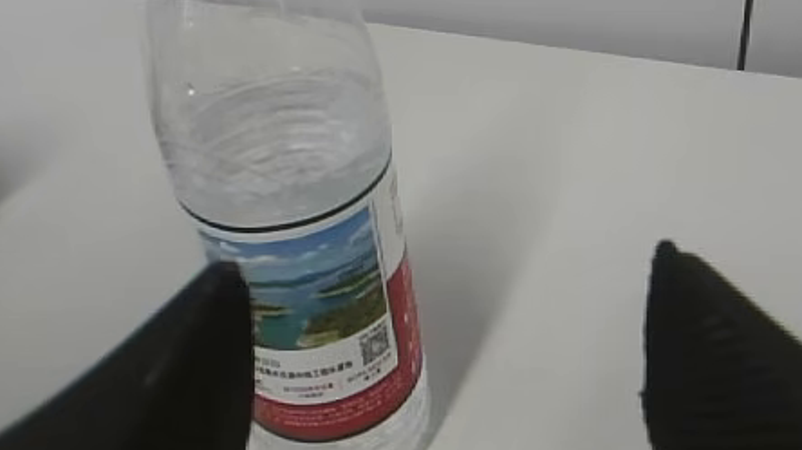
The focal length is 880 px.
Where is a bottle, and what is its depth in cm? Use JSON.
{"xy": [295, 214], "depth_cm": 22.6}
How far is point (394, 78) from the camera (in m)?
0.510
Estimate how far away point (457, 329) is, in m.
0.351
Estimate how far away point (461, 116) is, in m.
0.475
